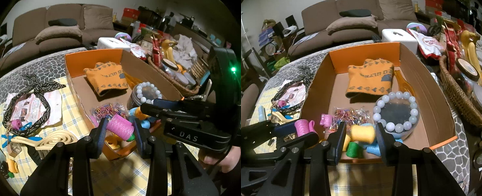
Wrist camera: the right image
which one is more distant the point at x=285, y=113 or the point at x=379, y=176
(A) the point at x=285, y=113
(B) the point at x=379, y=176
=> A
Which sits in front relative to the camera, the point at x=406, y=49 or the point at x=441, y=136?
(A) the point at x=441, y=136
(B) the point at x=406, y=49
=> A
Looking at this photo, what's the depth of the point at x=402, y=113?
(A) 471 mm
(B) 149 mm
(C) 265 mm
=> B
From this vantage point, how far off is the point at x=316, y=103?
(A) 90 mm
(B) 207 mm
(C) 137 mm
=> B
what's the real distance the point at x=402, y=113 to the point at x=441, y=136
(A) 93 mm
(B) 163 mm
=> A
